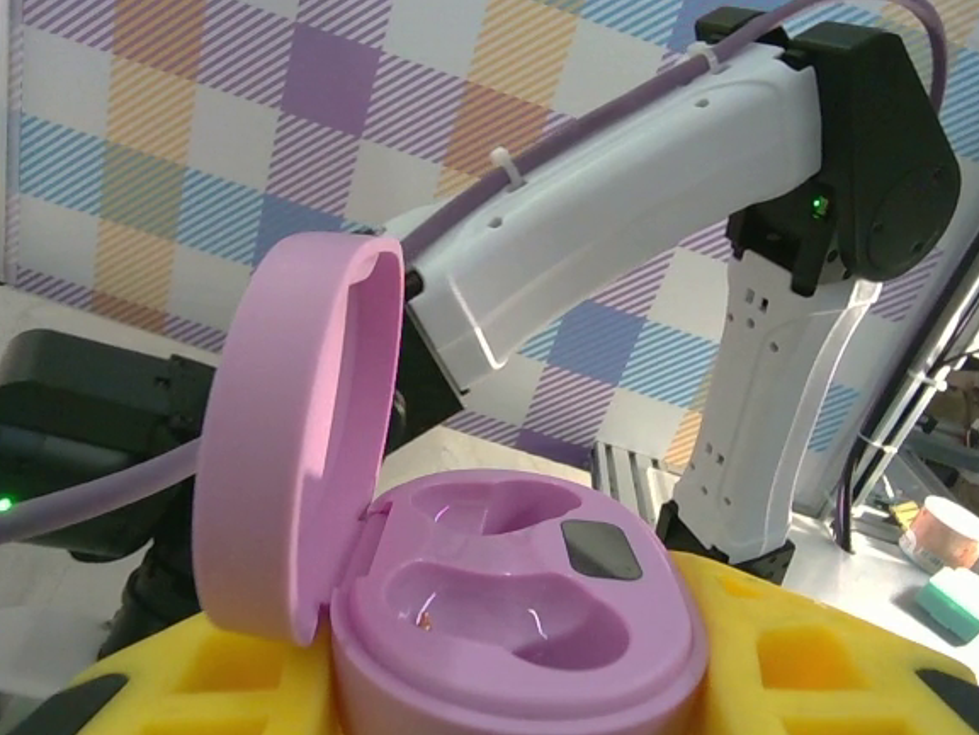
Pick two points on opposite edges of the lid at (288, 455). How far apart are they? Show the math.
True size ≈ 3.8 cm
Edge pixels: (250, 632), (338, 233)
Size in pixels = √((338 - 250)² + (632 - 233)²) = 409 px
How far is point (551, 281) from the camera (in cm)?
25.3
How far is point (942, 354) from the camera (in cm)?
69.7
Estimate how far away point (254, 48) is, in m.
0.66
